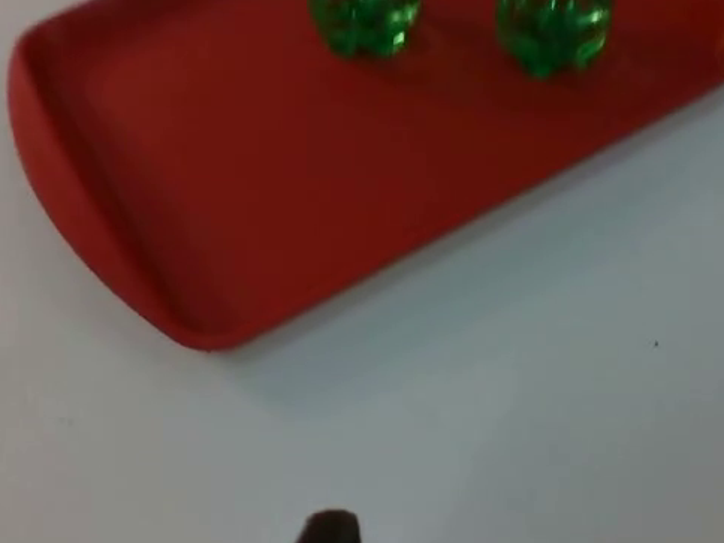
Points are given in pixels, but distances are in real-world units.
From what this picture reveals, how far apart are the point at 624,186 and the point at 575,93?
2.56 inches

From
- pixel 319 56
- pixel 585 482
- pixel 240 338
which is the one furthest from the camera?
pixel 319 56

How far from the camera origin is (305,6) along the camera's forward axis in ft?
1.856

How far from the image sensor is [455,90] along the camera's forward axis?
1.685ft

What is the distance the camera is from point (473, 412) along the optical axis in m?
0.405

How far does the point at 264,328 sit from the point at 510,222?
0.137m

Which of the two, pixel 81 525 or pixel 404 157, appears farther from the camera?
pixel 404 157

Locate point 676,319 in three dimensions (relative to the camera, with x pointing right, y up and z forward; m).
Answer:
(0.147, -0.022, 0.420)

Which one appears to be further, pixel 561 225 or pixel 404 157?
pixel 404 157

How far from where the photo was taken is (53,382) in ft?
1.450

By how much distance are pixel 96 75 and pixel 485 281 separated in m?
0.268

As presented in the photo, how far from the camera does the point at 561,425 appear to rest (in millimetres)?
396

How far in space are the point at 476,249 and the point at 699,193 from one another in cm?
11.6

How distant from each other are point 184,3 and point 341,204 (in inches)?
7.25

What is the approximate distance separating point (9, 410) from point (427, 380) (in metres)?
0.197

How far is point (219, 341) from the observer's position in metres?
0.427

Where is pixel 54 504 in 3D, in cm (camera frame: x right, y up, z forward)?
(-13.5, -10.3, 40.6)

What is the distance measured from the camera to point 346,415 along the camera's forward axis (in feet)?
1.355

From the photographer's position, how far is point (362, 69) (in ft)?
1.742

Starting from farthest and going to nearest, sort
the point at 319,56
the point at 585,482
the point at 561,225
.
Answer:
the point at 319,56 > the point at 561,225 > the point at 585,482

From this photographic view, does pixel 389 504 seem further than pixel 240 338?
No

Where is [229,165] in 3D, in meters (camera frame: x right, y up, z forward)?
(-0.071, 0.057, 0.502)

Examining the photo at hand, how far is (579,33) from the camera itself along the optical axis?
1.586ft
